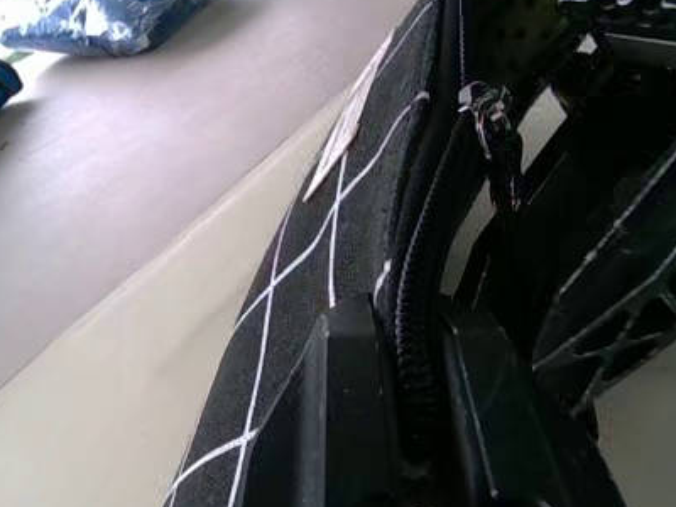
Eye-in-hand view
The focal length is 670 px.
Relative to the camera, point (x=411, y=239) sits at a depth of 3.8 inches.
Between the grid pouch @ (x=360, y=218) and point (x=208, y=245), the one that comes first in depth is the grid pouch @ (x=360, y=218).
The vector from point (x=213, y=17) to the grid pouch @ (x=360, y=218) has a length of 16.5 inches.
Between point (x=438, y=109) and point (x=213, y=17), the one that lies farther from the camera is point (x=213, y=17).
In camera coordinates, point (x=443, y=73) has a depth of 4.7 inches.
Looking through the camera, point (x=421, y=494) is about 3.0 inches away.
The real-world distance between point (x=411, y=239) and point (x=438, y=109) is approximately 1.2 inches.
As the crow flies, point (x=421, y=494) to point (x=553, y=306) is 1.8 inches.
